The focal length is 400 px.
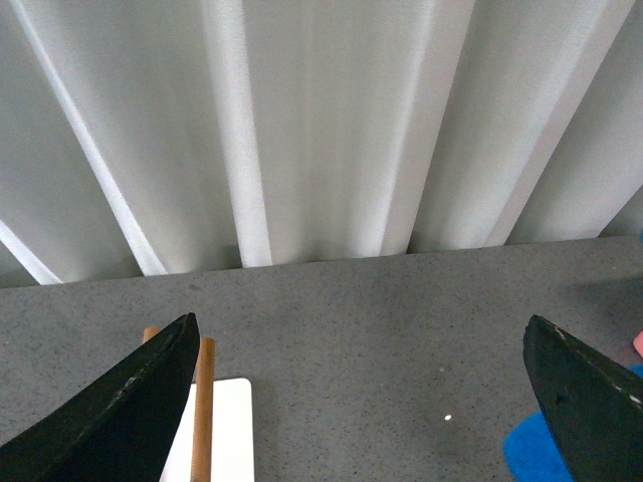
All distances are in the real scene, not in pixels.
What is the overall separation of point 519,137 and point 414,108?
0.138m

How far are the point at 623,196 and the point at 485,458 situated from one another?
414mm

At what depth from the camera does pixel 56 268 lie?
1.704 feet

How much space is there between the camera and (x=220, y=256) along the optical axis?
1.947 feet

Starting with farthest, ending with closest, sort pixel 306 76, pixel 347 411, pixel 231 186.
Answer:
pixel 231 186 → pixel 347 411 → pixel 306 76

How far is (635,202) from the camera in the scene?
22.64 inches

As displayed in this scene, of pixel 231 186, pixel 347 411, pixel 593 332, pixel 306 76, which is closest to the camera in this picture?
pixel 306 76

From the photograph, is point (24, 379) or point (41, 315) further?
point (41, 315)

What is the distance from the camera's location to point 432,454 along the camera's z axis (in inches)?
15.86

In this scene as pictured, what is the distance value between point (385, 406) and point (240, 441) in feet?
0.515

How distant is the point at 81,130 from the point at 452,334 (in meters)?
0.466

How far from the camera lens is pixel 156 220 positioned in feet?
1.572

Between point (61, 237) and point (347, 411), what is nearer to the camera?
point (347, 411)

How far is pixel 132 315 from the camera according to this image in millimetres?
512

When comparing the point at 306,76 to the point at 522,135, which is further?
the point at 522,135

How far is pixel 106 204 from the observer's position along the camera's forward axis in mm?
512

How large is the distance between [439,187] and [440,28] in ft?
0.769

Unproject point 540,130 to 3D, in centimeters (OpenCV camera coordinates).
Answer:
(23.6, -12.7, 43.1)

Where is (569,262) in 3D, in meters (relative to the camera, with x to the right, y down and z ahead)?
(0.369, 0.023, 0.593)

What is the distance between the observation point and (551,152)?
48.0 centimetres

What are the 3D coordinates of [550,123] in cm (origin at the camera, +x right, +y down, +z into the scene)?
(24.4, -13.3, 42.5)

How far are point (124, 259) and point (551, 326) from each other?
600 millimetres

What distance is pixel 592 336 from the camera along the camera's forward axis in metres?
0.504
